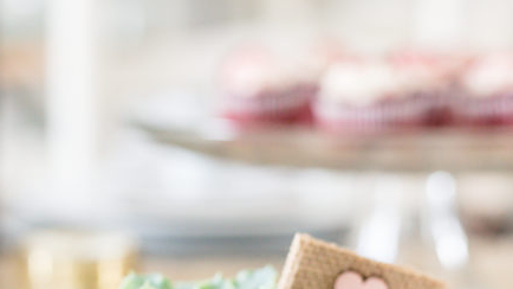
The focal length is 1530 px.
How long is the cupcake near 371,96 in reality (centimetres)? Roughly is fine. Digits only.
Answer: 7
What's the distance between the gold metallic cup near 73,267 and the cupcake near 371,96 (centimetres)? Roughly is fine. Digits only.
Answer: 20
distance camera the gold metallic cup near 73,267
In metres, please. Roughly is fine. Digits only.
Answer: 0.77
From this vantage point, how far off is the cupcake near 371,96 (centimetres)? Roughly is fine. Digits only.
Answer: 85
